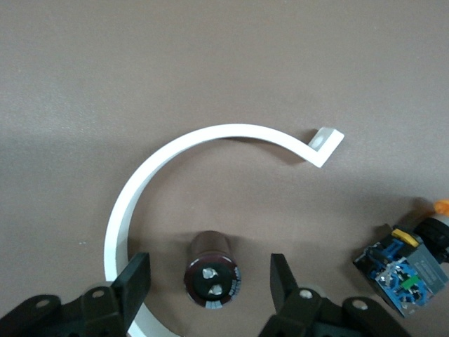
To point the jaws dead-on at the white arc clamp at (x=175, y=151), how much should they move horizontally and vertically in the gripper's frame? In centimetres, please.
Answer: left: 2.0, up: 7.4
